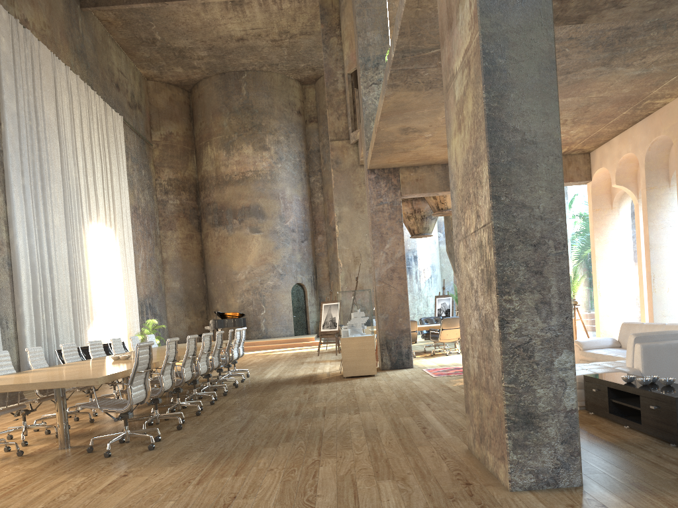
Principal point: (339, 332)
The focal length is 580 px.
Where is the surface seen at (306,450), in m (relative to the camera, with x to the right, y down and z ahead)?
(-0.28, 1.02, 5.00)

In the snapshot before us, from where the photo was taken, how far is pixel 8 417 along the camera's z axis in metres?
8.51

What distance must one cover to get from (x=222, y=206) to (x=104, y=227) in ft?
23.8

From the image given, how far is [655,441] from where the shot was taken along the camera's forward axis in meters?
4.43

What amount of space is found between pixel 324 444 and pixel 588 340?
505 centimetres

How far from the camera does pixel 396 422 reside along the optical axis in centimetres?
595

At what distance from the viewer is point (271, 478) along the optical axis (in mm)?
4209

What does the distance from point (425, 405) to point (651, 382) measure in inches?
100

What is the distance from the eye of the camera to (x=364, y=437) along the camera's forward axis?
5.35 meters

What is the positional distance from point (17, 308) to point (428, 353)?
9.61 metres

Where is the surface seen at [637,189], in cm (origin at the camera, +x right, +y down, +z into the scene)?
(524, -251, 1020)

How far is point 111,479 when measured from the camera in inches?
178

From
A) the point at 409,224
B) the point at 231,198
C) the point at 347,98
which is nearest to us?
the point at 347,98

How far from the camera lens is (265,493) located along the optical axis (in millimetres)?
3852

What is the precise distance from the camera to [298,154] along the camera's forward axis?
25444 millimetres

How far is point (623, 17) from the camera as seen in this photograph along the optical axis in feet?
14.7

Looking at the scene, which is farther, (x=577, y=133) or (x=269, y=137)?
(x=269, y=137)

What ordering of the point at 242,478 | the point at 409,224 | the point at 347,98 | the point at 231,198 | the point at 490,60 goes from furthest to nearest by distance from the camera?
the point at 231,198 > the point at 409,224 > the point at 347,98 > the point at 242,478 > the point at 490,60

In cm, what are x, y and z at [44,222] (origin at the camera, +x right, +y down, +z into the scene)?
(-731, -273, 1442)

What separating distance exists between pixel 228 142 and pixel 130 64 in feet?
15.0

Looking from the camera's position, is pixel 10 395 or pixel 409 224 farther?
pixel 409 224

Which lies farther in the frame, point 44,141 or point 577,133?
point 44,141

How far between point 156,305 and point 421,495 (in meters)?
21.5
